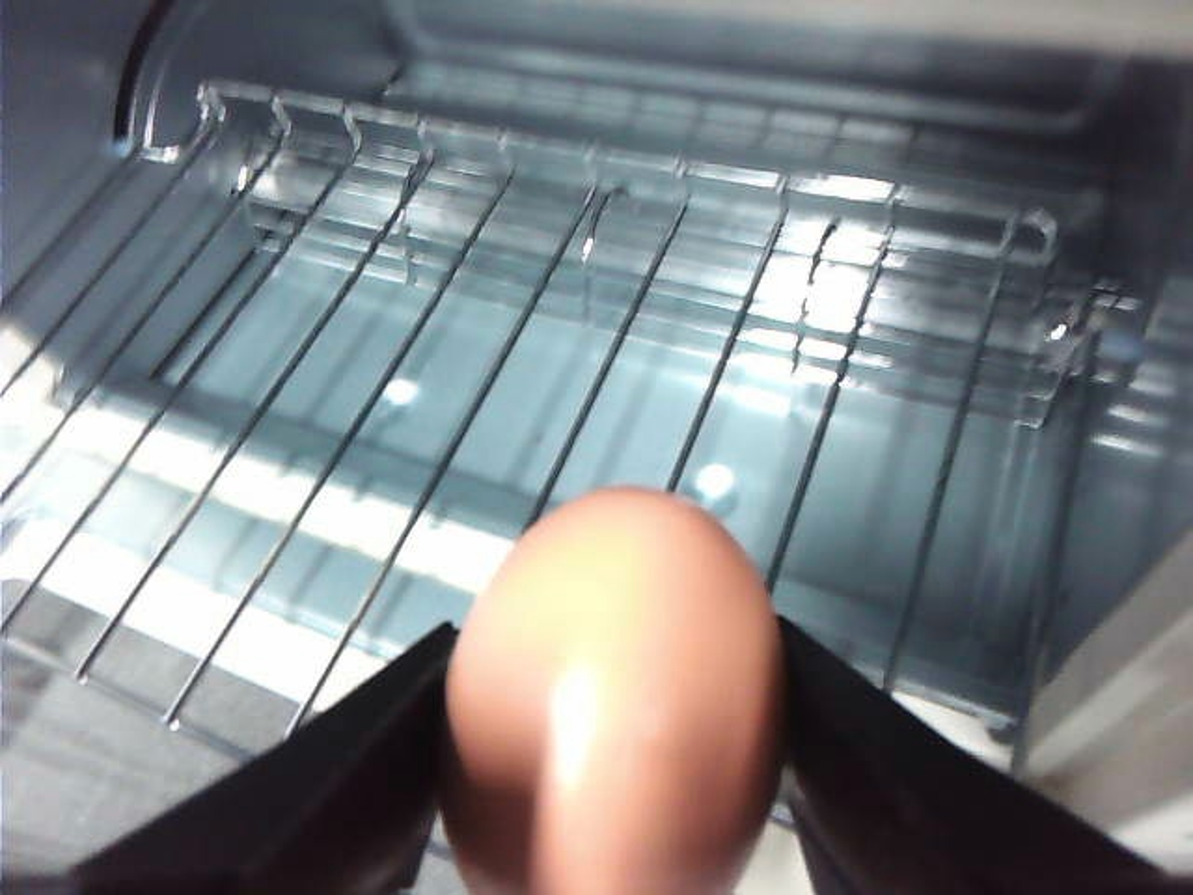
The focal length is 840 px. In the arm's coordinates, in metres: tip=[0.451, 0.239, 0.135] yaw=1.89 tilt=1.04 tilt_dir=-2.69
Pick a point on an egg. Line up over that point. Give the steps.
Egg: at (610, 688)
Spot straight below the gripper: (617, 646)
Error right in the picture ≈ 0.005 m
Error up in the picture ≈ -0.019 m
Picture right, in the arm's axes = (cos(yaw), sin(yaw)) = (cos(1.89), sin(1.89)) = (-0.314, 0.949)
Picture up, in the arm's axes = (-sin(yaw), cos(yaw)) = (-0.949, -0.314)
Move = error right × picture right + error up × picture up = 0.005 × (-0.314, 0.949) + (-0.019) × (-0.949, -0.314) = (0.016, 0.011) m
Goal = tip + move = (0.451, 0.239) + (0.016, 0.011) = (0.467, 0.250) m
Length of the move = √(0.016² + 0.011²) = 0.019 m
Lined up to begin with (within 0.02 m)? 0.019 < 0.02, so yes
